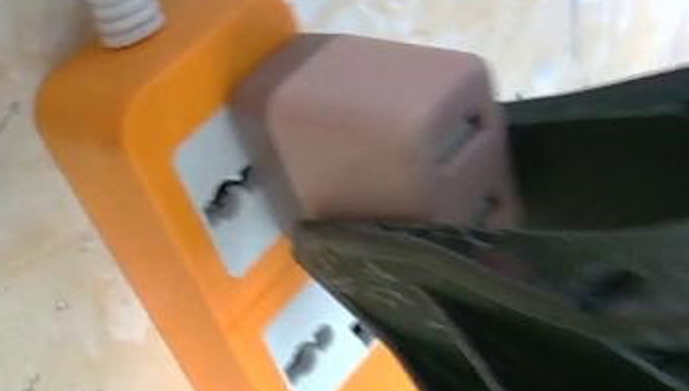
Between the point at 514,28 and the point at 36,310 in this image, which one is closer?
the point at 36,310

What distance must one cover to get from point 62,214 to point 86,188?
0.038 ft

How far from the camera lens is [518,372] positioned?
5.44 inches

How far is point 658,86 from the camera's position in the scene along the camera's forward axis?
147 millimetres

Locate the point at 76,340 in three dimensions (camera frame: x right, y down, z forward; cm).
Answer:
(-6.1, 3.3, 18.9)

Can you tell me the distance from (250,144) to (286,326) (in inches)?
1.85

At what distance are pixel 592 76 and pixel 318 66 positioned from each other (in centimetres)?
21.1

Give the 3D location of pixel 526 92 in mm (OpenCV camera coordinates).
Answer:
(61, -34, 314)

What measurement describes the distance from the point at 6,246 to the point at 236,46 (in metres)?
0.06

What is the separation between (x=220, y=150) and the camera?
0.17 metres

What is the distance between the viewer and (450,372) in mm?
160

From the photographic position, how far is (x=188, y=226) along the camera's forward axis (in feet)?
0.56

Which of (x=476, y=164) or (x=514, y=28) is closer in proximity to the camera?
(x=476, y=164)

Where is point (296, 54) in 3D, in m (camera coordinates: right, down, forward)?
(-0.010, -0.026, 0.170)

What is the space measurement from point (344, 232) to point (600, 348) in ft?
0.18

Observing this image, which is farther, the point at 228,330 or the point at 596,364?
the point at 228,330

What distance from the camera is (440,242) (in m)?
0.14

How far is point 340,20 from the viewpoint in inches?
9.30

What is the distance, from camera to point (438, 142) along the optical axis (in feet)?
0.49

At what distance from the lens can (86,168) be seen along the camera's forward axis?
0.556 feet

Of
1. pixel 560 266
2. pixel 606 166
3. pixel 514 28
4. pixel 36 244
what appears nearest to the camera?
pixel 560 266

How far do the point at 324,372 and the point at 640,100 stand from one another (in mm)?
101

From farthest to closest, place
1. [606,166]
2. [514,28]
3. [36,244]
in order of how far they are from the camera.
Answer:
1. [514,28]
2. [36,244]
3. [606,166]
